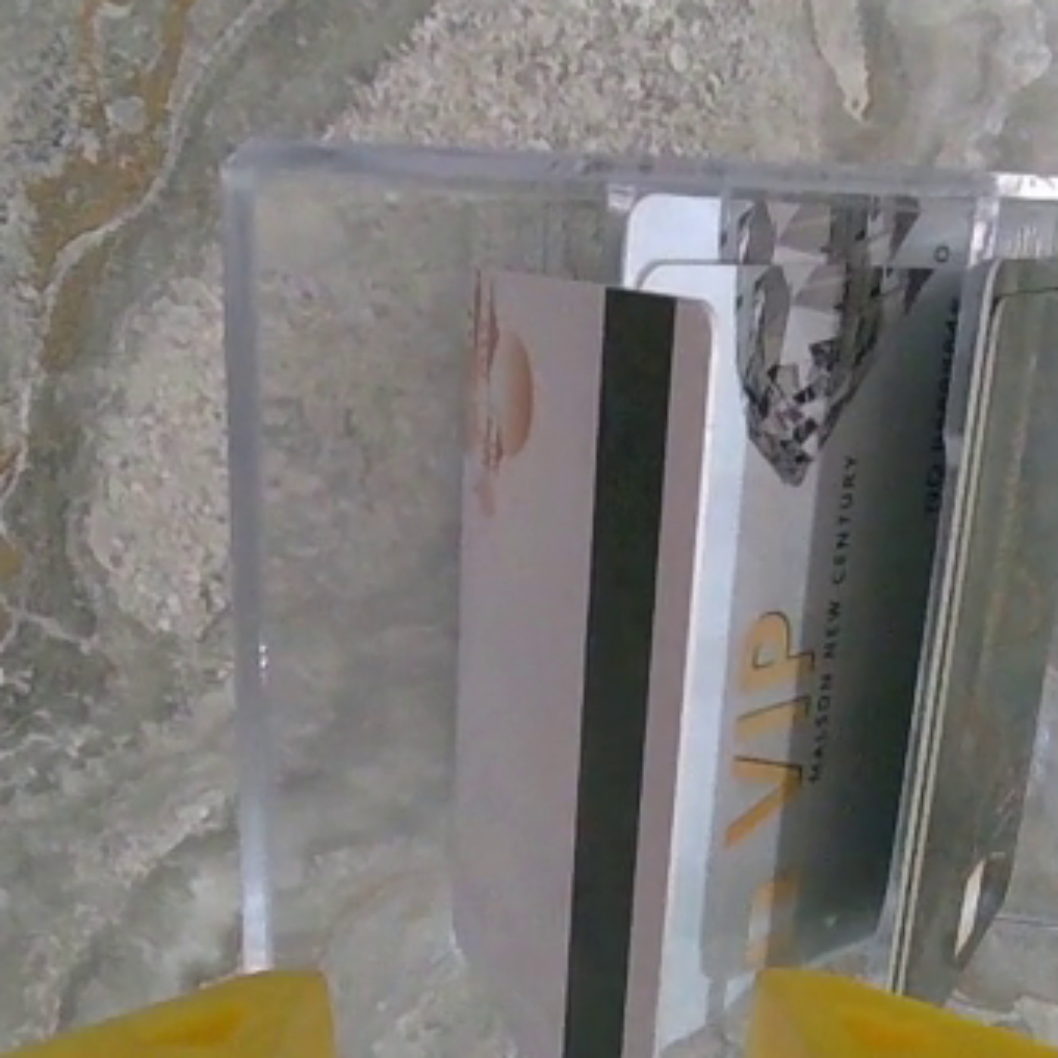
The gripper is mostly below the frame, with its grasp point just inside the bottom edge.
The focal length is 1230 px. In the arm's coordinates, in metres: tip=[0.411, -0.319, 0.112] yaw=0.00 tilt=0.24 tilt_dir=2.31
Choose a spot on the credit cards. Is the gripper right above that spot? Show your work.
Credit cards: at (756, 859)
Going straight down, the gripper lands at: (588, 849)
Offset right in the image ≈ 0.017 m
Offset up in the image ≈ -0.009 m
Image right, in the arm's axes = (cos(yaw), sin(yaw)) = (cos(0.00), sin(0.00)) = (1.000, 0.000)
Image up, in the arm's axes = (-sin(yaw), cos(yaw)) = (0.000, 1.000)
Move = offset right × image right + offset up × image up = 0.017 × (1.000, 0.000) + (-0.009) × (0.000, 1.000) = (0.017, -0.009) m
New position = tip + move = (0.411, -0.319) + (0.017, -0.009) = (0.428, -0.328) m
Distance to move = √(0.017² + (-0.009)²) = 0.019 m
Lined up (within 0.02 m)? 0.019 < 0.02, so yes
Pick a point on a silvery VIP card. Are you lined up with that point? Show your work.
Silvery VIP card: at (794, 766)
Going straight down, the gripper lands at: (588, 849)
Offset right in the image ≈ 0.021 m
Offset up in the image ≈ 0.001 m
Image right, in the arm's axes = (cos(yaw), sin(yaw)) = (cos(0.00), sin(0.00)) = (1.000, 0.000)
Image up, in the arm's axes = (-sin(yaw), cos(yaw)) = (0.000, 1.000)
Move = offset right × image right + offset up × image up = 0.021 × (1.000, 0.000) + 0.001 × (0.000, 1.000) = (0.021, 0.001) m
New position = tip + move = (0.411, -0.319) + (0.021, 0.001) = (0.432, -0.318) m
Distance to move = √(0.021² + 0.001²) = 0.021 m
Lined up (within 0.02 m)? 0.021 ≥ 0.02, so no
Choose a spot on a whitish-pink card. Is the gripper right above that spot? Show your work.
Whitish-pink card: at (522, 734)
Going straight down, the gripper lands at: (588, 849)
Offset right in the image ≈ -0.010 m
Offset up in the image ≈ 0.003 m
Image right, in the arm's axes = (cos(yaw), sin(yaw)) = (cos(0.00), sin(0.00)) = (1.000, 0.000)
Image up, in the arm's axes = (-sin(yaw), cos(yaw)) = (0.000, 1.000)
Move = offset right × image right + offset up × image up = -0.010 × (1.000, 0.000) + 0.003 × (0.000, 1.000) = (-0.010, 0.003) m
New position = tip + move = (0.411, -0.319) + (-0.010, 0.003) = (0.401, -0.316) m
Distance to move = √((-0.010)² + 0.003²) = 0.010 m
Lined up (within 0.02 m)? 0.010 < 0.02, so yes
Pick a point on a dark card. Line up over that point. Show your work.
Dark card: at (1012, 610)
Going straight down, the gripper lands at: (588, 849)
Offset right in the image ≈ 0.043 m
Offset up in the image ≈ 0.020 m
Image right, in the arm's axes = (cos(yaw), sin(yaw)) = (cos(0.00), sin(0.00)) = (1.000, 0.000)
Image up, in the arm's axes = (-sin(yaw), cos(yaw)) = (0.000, 1.000)
Move = offset right × image right + offset up × image up = 0.043 × (1.000, 0.000) + 0.020 × (0.000, 1.000) = (0.043, 0.020) m
New position = tip + move = (0.411, -0.319) + (0.043, 0.020) = (0.454, -0.299) m
Distance to move = √(0.043² + 0.020²) = 0.047 m
Lined up before moving (within 0.02 m)? 0.047 ≥ 0.02, so no
